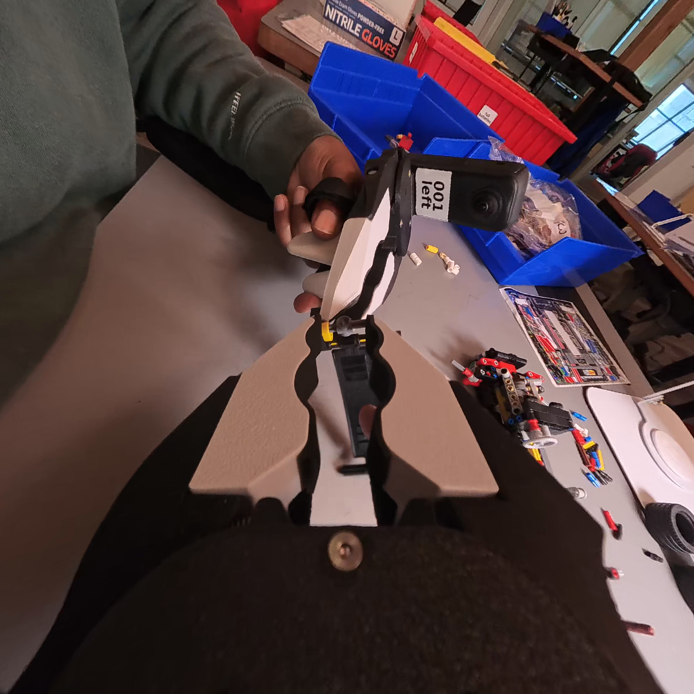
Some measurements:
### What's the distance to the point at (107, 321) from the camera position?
194 mm

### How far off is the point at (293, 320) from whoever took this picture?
256 mm

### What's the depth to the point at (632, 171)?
4360 mm

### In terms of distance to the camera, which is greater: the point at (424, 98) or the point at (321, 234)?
the point at (424, 98)

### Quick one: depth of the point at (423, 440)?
74 mm

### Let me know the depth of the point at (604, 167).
4638 mm

